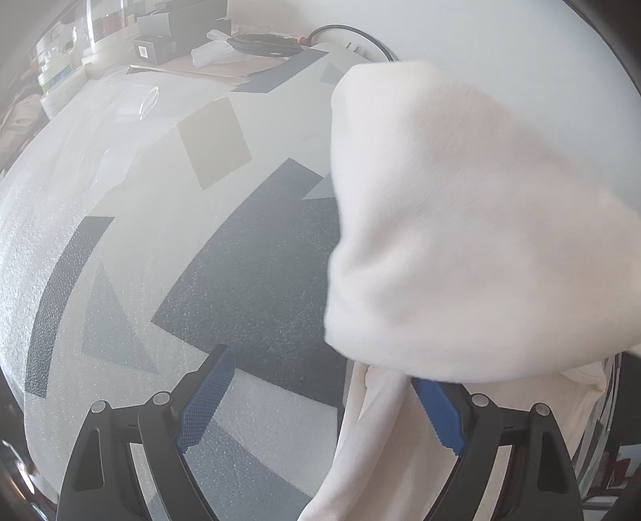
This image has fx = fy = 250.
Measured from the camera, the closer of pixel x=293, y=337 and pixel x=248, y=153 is pixel x=293, y=337.
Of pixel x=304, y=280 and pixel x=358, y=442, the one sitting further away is pixel x=304, y=280.
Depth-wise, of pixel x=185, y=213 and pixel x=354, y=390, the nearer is pixel x=354, y=390.
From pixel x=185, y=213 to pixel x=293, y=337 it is 97 mm.
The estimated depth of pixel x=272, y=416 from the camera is 106 mm.
